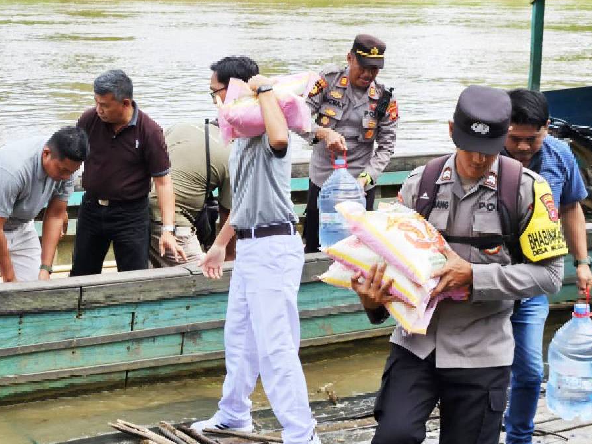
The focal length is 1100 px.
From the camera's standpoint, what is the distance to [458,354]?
332cm

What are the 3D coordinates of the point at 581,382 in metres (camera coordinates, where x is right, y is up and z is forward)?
(1.03, -0.58, 4.00)

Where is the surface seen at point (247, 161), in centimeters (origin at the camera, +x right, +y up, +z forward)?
(-20, 25, 461)

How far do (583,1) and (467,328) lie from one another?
4556 centimetres

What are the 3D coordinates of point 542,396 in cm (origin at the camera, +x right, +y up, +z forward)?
(121, -86, 543)

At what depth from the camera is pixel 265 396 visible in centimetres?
618

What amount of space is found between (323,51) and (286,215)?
2059cm

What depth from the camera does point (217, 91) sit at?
4813mm

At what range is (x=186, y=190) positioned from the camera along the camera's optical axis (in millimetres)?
6172

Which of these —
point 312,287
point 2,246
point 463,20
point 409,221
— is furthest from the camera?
point 463,20

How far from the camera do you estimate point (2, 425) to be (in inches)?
221

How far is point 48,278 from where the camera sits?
5.81 m

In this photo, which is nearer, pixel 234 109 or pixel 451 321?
pixel 451 321

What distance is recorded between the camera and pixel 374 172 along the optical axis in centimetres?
640

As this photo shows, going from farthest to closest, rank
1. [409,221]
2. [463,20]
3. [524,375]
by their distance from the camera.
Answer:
1. [463,20]
2. [524,375]
3. [409,221]

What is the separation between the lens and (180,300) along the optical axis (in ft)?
19.8

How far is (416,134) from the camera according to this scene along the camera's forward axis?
55.8 feet

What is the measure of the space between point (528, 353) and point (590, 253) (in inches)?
131

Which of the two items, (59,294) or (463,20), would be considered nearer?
(59,294)

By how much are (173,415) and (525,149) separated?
8.54ft

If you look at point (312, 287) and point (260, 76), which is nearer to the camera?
point (260, 76)

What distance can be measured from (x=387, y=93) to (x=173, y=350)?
192 cm

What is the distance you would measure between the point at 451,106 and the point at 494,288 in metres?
16.8
